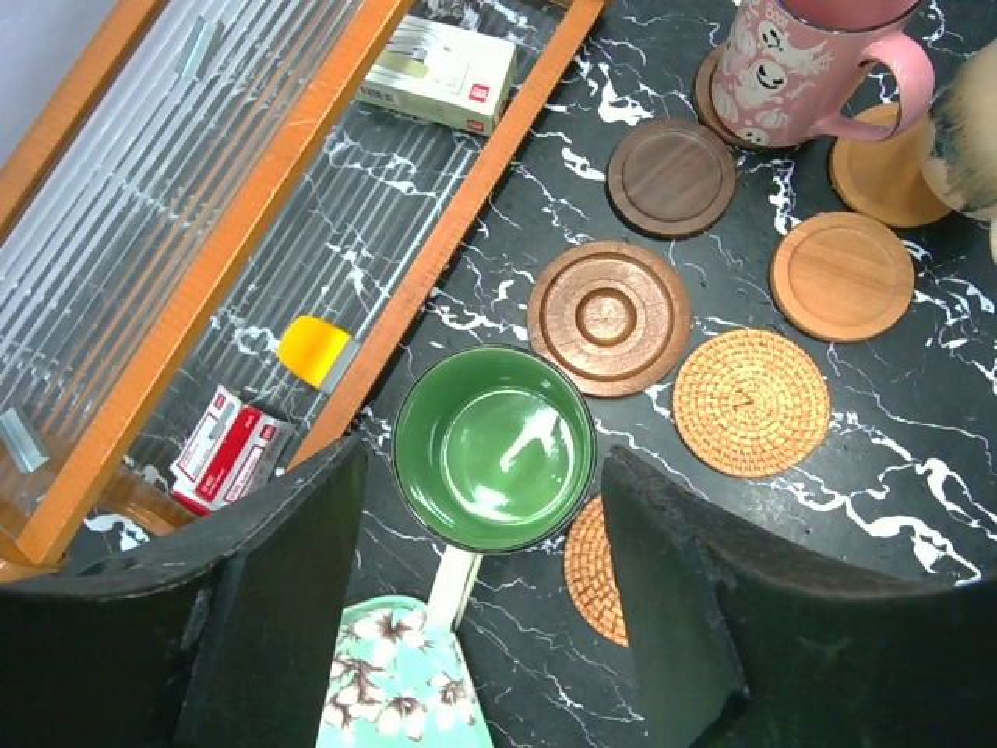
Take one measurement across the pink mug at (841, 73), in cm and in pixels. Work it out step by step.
True size ≈ 12.8 cm
Opposite edges: (715, 73), (932, 73)
Size in pixels = 932 - 715 = 217 px
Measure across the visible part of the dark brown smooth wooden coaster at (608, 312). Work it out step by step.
True size ≈ 10.8 cm
Opposite edges: (551, 264), (671, 367)
Size in pixels = sqrt((671 - 551)^2 + (367 - 264)^2) = 158 px
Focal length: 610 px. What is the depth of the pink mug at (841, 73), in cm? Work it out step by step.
Distance from the camera = focal length * true size / size in pixels = 610 * 12.8 / 217 = 36.0 cm
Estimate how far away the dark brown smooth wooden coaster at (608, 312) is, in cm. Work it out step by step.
Distance from the camera = focal length * true size / size in pixels = 610 * 10.8 / 158 = 41.7 cm
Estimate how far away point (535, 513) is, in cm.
38.1
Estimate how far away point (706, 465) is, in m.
0.398
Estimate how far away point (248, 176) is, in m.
0.302
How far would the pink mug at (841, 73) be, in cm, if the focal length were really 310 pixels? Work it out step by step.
Distance from the camera = focal length * true size / size in pixels = 310 * 12.8 / 217 = 18.3 cm
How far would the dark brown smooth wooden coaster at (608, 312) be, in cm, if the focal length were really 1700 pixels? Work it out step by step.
Distance from the camera = focal length * true size / size in pixels = 1700 * 10.8 / 158 = 116.2 cm
